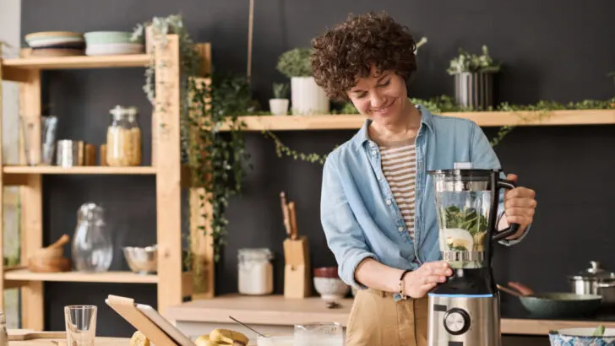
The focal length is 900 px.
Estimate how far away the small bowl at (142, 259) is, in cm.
402.3
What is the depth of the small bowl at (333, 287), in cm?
387.9
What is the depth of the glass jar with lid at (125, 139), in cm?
402.3
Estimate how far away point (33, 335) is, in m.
2.412
